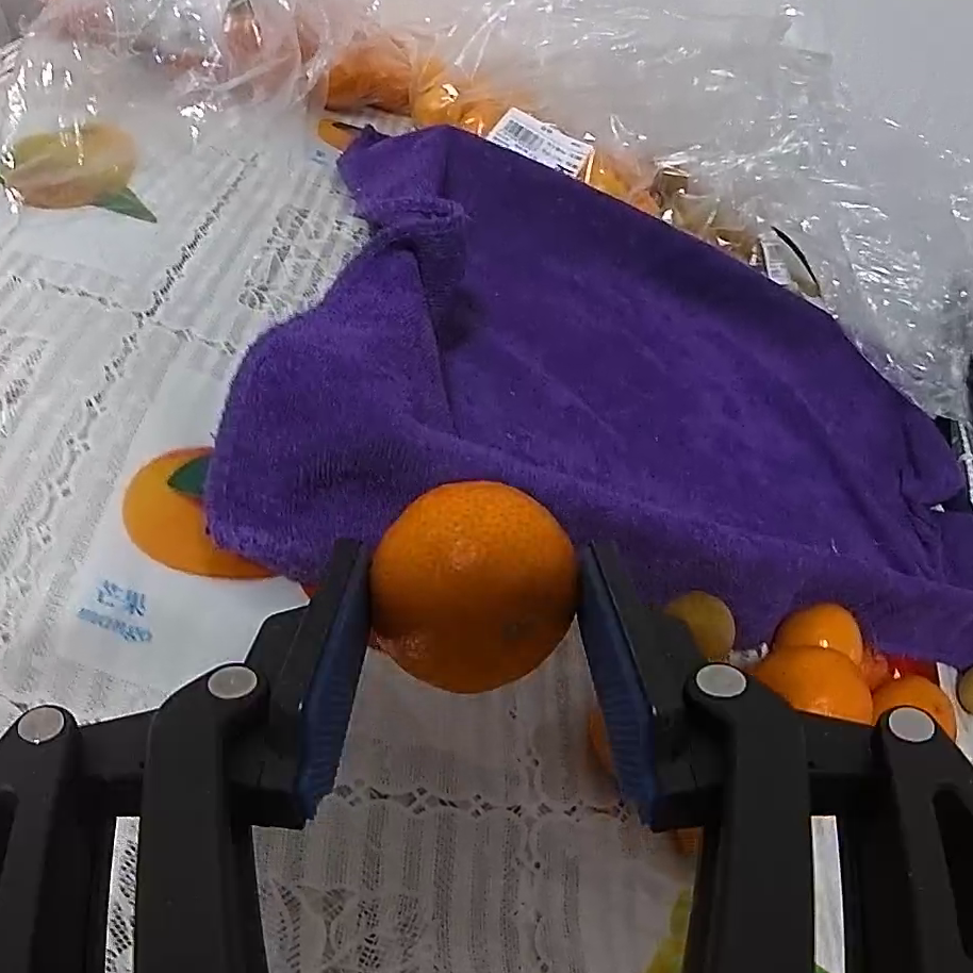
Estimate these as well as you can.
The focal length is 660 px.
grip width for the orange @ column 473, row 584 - 3.8 centimetres
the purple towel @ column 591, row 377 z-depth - 25.7 centimetres
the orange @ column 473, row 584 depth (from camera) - 10.6 centimetres
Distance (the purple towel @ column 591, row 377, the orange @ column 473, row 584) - 16.2 centimetres
